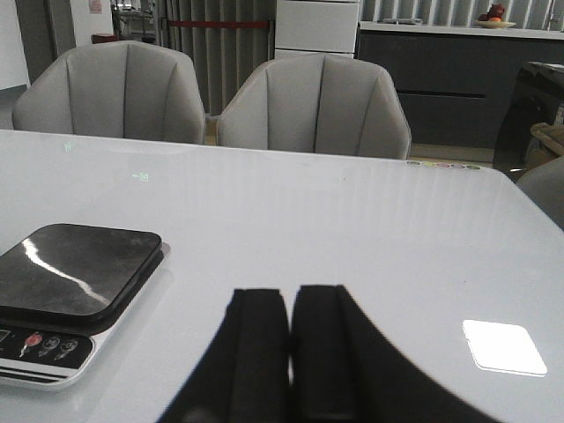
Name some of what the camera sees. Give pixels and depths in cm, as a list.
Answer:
- kitchen scale (75, 270): 39.9 cm

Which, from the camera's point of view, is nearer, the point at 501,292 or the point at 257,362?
the point at 257,362

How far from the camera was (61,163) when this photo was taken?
0.764 metres

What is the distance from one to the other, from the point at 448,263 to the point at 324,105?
71.4 cm

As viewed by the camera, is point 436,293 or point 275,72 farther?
point 275,72

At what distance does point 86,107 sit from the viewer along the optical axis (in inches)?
46.11

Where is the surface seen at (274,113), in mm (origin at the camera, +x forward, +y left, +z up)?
(1140, 13, 231)

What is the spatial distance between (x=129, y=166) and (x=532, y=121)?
1.667 metres

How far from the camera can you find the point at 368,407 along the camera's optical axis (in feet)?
0.230

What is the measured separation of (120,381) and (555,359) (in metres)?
0.357

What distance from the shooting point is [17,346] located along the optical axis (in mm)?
328

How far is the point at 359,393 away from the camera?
0.250 ft

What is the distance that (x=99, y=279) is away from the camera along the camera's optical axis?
0.386 m

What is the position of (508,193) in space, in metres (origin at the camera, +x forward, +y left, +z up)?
(0.716, -0.376, 0.013)

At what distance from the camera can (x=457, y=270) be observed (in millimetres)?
496

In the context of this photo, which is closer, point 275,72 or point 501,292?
point 501,292

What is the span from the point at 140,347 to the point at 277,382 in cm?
31.9

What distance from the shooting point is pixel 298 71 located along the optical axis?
114.3 centimetres
